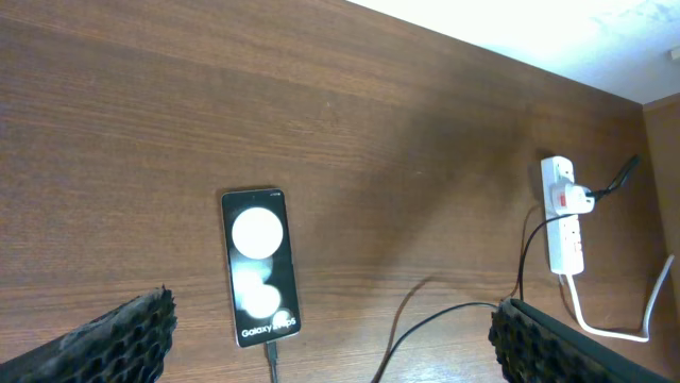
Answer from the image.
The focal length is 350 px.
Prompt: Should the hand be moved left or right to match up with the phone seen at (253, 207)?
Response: left

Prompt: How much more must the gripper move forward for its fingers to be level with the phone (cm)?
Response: 27.1

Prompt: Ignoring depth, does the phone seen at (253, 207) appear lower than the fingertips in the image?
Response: no

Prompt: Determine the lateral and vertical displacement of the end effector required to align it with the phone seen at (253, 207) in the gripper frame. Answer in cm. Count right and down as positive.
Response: -9.8, 11.5

